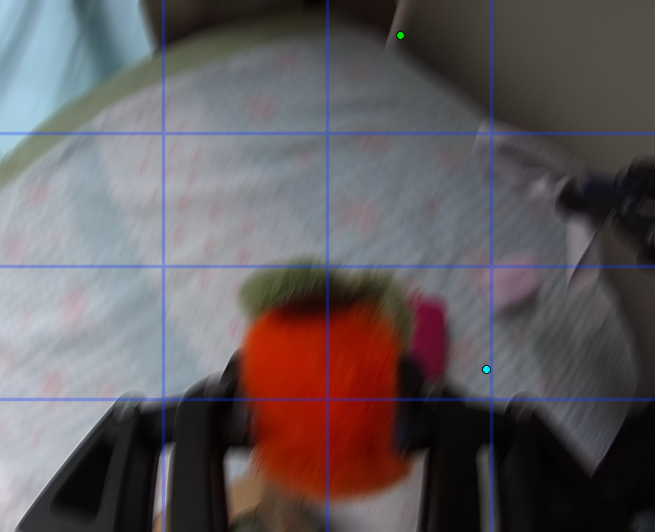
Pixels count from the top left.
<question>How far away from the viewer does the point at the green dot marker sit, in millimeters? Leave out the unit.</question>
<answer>595</answer>
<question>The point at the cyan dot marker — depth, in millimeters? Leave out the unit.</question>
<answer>319</answer>
